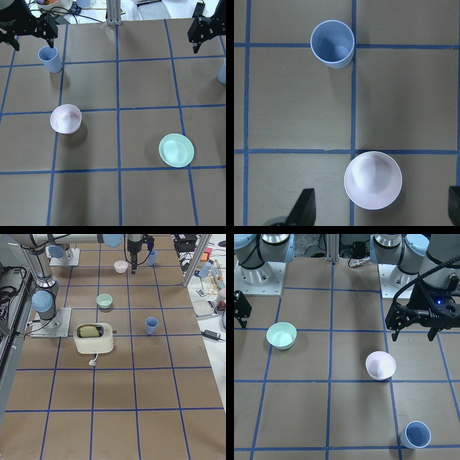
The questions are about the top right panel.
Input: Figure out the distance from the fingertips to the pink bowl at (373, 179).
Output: 345 millimeters
